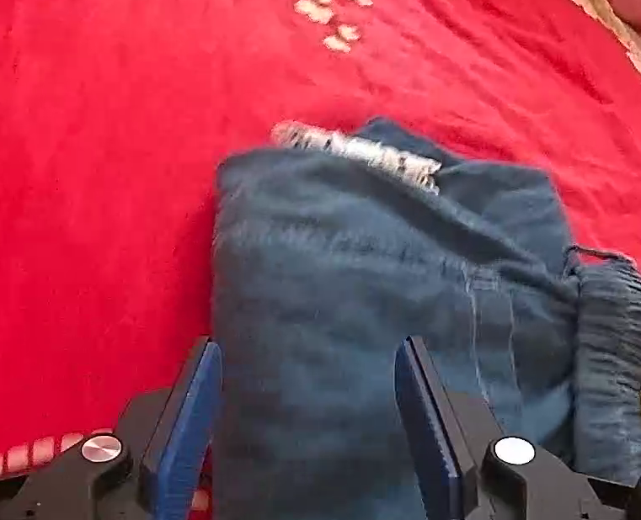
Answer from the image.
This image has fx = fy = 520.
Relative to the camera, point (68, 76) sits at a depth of 20.7 cm.
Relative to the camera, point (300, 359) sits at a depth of 13.5 cm.
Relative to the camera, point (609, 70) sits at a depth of 44.9 cm.
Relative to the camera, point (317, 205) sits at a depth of 16.4 cm.
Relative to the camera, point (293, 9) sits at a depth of 29.1 cm.
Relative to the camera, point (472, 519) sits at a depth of 6.9 cm.
